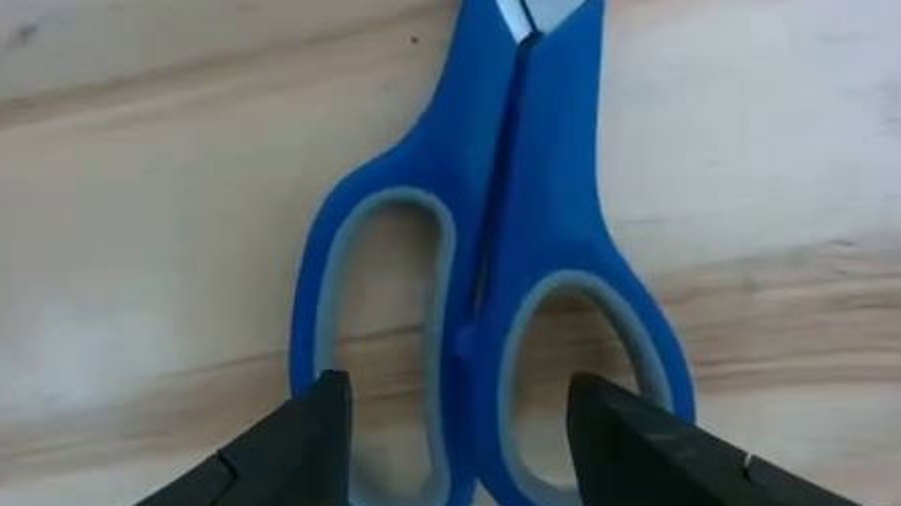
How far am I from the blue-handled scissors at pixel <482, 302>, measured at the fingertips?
17mm.
